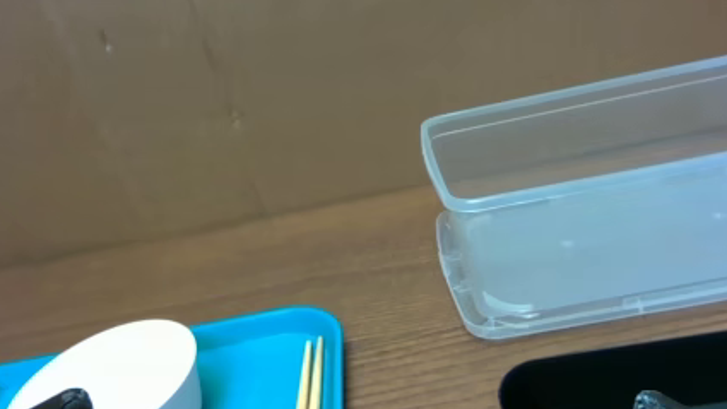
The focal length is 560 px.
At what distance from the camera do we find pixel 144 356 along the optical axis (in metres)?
0.378

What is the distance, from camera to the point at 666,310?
14.45 inches

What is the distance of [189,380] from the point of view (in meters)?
0.332

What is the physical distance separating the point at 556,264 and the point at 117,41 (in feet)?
1.560

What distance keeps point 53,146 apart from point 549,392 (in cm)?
57.4

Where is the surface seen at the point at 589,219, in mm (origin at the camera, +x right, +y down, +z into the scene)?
(141, 10, 346)

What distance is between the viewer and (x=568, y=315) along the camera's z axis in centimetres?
37.7

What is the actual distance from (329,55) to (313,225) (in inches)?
7.08

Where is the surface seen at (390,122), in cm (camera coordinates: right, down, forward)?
(3.0, -8.9, 60.9)

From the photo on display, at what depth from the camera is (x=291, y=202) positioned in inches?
25.58

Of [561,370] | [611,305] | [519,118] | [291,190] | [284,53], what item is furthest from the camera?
[291,190]

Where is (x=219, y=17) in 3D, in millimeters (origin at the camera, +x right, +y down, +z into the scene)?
(-144, -187, 558)

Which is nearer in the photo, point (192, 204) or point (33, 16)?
point (33, 16)

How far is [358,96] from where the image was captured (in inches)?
23.47

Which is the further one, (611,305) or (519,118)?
(519,118)

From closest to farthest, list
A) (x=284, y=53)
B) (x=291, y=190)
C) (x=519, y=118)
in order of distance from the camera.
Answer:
(x=519, y=118)
(x=284, y=53)
(x=291, y=190)

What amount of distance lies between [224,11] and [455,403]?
0.429 meters

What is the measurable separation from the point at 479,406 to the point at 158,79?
0.458 metres

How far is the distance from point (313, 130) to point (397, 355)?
0.990ft

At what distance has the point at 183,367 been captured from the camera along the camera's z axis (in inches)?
13.46

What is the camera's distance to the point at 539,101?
48.3 centimetres

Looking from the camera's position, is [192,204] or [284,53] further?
[192,204]

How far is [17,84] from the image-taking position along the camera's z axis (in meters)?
0.584
